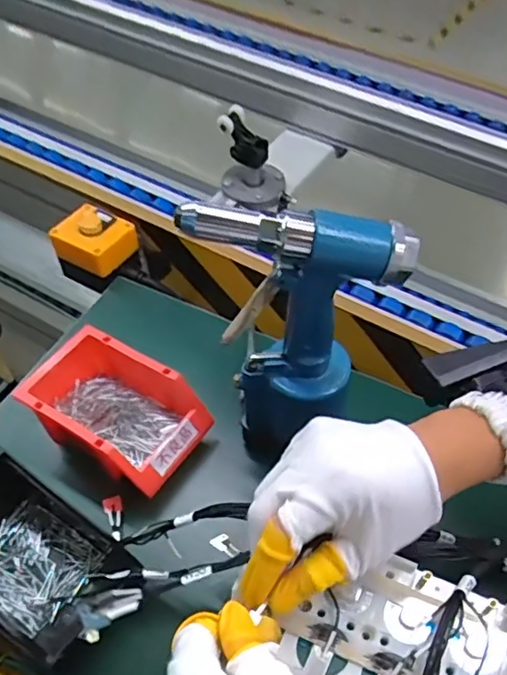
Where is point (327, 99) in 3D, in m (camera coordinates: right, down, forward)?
(0.139, -0.404, 1.166)

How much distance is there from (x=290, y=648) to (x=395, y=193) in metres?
1.088

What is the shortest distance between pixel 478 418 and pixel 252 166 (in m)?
0.791

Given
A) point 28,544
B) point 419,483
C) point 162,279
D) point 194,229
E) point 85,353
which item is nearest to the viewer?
point 419,483

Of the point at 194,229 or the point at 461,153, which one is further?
the point at 461,153

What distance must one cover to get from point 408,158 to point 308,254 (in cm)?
78.6

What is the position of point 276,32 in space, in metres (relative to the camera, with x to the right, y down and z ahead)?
(0.050, -0.542, 1.253)

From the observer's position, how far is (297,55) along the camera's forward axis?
1.232 metres

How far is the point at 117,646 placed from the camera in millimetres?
439

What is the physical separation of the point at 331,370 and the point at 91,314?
0.399 metres

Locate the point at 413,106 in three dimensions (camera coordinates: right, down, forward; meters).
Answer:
(0.278, -0.370, 1.089)

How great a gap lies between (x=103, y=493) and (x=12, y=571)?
111 millimetres

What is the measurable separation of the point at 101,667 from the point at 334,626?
224 mm

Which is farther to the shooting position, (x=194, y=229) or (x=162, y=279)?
(x=162, y=279)

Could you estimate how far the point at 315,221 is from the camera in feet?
1.363

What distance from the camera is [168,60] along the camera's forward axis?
1.352 metres

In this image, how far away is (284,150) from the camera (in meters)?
1.276

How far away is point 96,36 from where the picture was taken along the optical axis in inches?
58.39

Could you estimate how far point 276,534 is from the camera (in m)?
0.287

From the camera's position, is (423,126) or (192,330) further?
(423,126)

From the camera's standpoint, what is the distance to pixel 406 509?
305mm

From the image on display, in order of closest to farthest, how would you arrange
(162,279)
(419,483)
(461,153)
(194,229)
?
(419,483)
(194,229)
(162,279)
(461,153)

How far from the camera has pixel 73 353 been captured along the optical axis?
0.621 m
